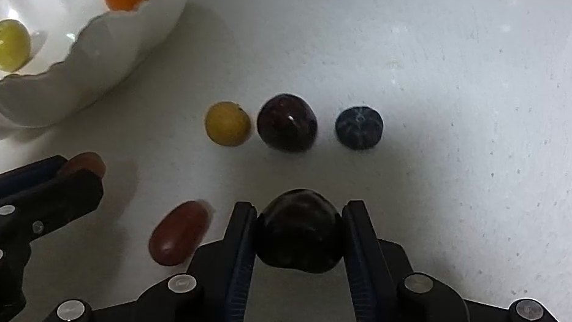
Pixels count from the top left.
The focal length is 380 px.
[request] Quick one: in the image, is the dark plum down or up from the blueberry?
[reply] Down.
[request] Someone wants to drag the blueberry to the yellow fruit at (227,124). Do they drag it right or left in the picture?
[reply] Left.
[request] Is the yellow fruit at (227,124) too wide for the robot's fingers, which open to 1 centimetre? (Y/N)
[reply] Y.
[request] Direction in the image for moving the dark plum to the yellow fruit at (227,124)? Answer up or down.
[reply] Up.
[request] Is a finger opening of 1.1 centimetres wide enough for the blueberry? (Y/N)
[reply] N.
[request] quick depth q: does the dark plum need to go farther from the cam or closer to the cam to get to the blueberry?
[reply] Farther.
